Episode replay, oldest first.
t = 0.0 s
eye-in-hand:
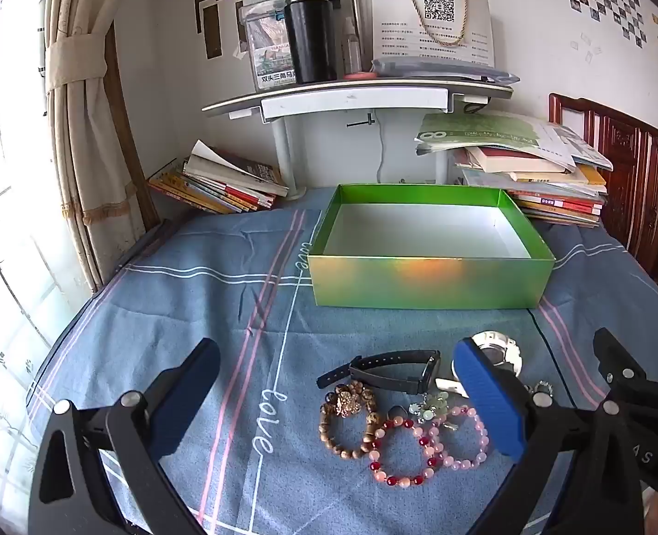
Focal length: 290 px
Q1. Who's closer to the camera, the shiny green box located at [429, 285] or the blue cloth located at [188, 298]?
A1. shiny green box

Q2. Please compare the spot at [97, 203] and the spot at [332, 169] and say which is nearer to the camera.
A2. spot at [97, 203]

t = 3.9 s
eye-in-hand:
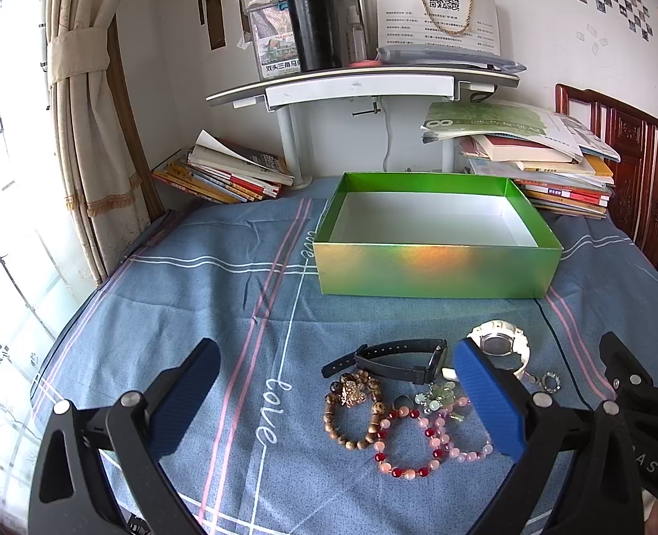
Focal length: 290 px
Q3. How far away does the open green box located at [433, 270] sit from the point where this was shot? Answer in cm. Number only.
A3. 27.6

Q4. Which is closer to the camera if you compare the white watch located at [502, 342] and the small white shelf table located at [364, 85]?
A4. white watch

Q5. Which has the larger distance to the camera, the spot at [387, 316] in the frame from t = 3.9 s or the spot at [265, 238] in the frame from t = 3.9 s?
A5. spot at [265, 238] in the frame from t = 3.9 s

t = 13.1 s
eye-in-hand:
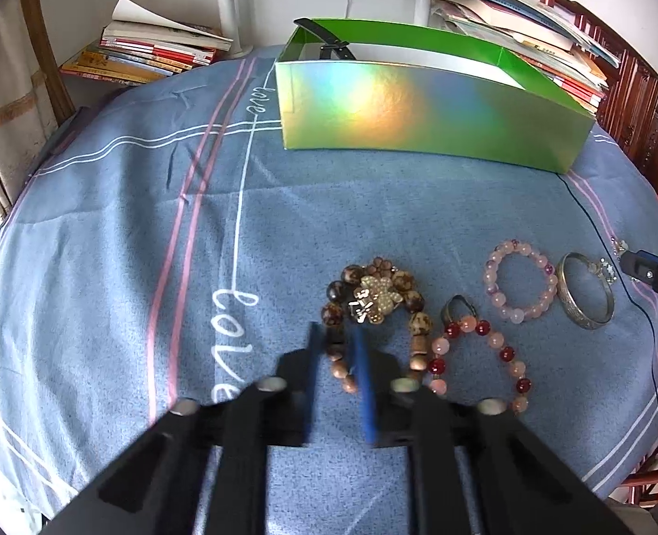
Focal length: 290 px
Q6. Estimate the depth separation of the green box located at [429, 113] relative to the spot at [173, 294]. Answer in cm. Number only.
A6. 2.9

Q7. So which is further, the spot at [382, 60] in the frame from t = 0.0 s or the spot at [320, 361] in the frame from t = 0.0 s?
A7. spot at [382, 60] in the frame from t = 0.0 s

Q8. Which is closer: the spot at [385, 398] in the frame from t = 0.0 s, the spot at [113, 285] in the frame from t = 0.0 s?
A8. spot at [385, 398] in the frame from t = 0.0 s

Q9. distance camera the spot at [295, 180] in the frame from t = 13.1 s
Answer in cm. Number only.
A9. 18.7

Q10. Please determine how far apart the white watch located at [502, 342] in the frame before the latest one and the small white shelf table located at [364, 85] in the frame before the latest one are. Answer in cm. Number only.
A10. 32.5

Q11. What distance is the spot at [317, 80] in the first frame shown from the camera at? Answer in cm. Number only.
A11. 35.4

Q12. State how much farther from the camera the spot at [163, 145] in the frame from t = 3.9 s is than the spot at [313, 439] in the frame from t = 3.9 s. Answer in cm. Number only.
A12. 36.2

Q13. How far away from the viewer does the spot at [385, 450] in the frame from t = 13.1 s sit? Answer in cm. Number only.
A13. 10.1

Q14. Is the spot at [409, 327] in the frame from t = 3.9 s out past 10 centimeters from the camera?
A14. yes

